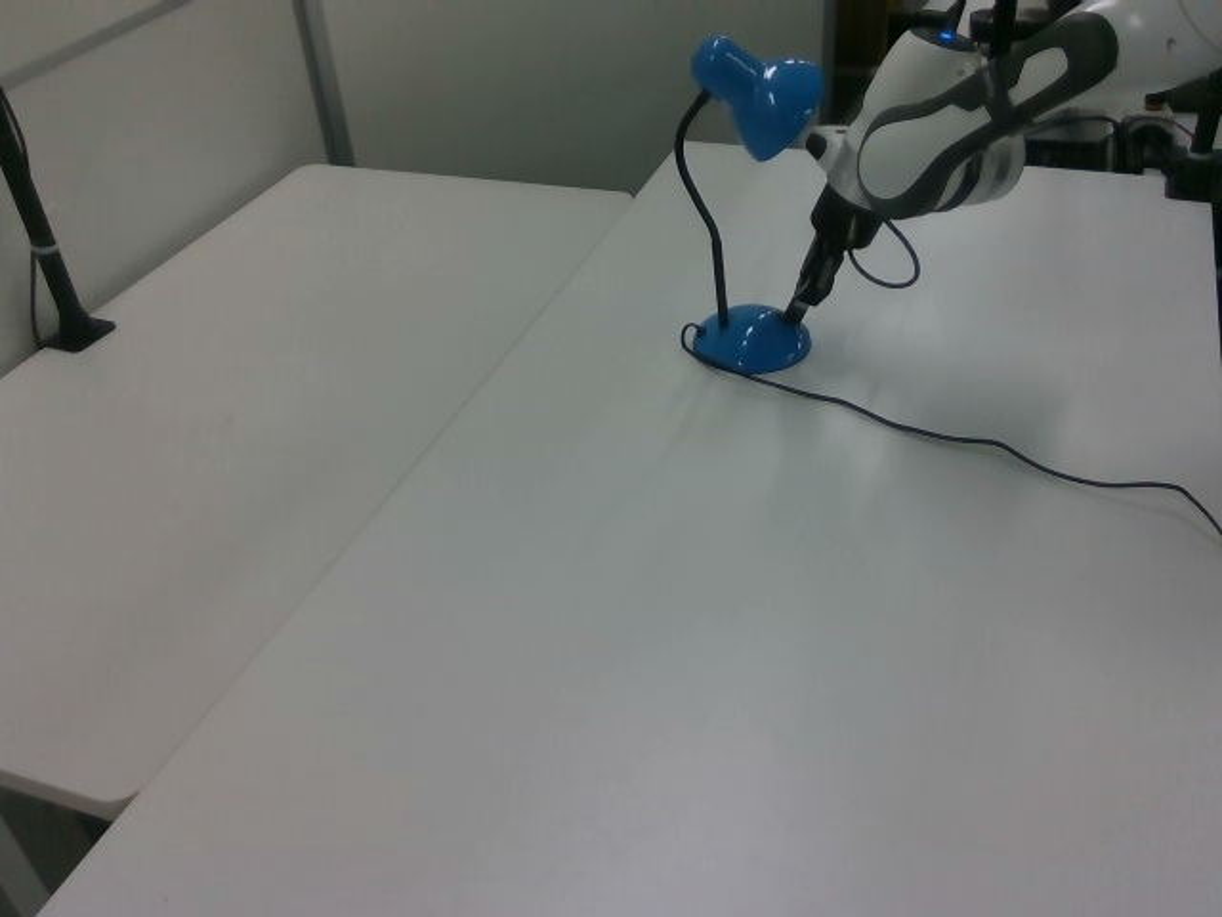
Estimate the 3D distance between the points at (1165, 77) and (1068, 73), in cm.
7.8
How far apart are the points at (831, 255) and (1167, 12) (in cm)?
42.7
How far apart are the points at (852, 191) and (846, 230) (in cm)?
4.7
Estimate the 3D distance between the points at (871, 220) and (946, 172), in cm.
19.8
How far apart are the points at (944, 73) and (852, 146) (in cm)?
12.1
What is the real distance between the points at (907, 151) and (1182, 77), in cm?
22.5
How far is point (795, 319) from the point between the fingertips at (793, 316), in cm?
1.4
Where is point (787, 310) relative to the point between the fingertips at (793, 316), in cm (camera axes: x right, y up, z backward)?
-0.9, 0.5, 1.3
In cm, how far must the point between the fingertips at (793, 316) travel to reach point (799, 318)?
1.8
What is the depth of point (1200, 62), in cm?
93.0
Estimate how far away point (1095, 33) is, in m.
0.93
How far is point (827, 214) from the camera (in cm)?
125.1
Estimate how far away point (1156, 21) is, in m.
0.92
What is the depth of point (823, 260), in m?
1.27
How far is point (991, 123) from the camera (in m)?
1.00
